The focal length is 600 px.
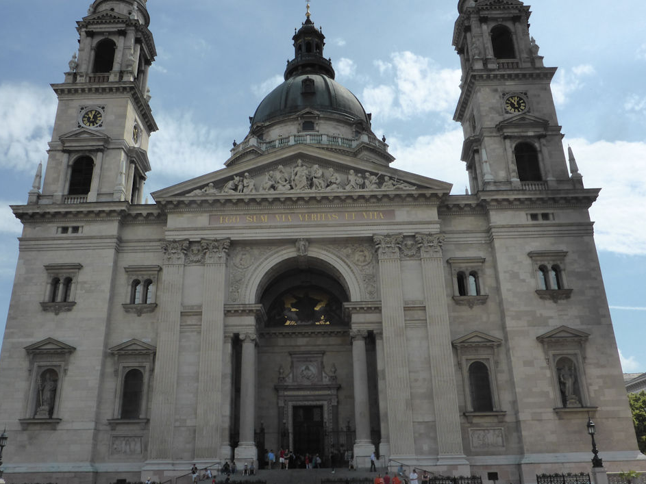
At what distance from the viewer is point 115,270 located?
1388 inches

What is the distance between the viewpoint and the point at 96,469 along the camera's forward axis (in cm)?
3092

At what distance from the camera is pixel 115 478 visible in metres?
31.0

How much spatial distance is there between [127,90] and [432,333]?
25.1m

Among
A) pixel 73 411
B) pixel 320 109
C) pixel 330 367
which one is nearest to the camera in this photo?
pixel 73 411

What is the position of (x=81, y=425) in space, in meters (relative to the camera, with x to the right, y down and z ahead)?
(-12.64, 9.61, 31.58)

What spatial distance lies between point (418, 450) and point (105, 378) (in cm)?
1718

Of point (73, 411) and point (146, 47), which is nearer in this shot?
point (73, 411)

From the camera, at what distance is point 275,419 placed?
36715 mm

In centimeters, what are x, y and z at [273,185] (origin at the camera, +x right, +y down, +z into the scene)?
(-298, -343, 3613)

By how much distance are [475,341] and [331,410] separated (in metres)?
9.80

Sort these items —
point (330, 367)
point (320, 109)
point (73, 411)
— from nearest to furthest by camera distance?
point (73, 411)
point (330, 367)
point (320, 109)

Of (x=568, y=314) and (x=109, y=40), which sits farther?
(x=109, y=40)

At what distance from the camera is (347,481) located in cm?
2728

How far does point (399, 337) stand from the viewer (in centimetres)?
3269

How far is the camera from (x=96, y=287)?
34.5m

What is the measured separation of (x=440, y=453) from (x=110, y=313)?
64.0ft

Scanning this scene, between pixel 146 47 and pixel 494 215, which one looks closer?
pixel 494 215

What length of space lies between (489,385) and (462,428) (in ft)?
9.28

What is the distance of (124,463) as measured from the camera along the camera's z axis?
3139cm

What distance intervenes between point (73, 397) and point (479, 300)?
22912 mm

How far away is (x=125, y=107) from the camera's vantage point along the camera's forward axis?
3929 cm

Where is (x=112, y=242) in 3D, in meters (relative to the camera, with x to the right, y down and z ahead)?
(-12.46, 0.00, 35.34)
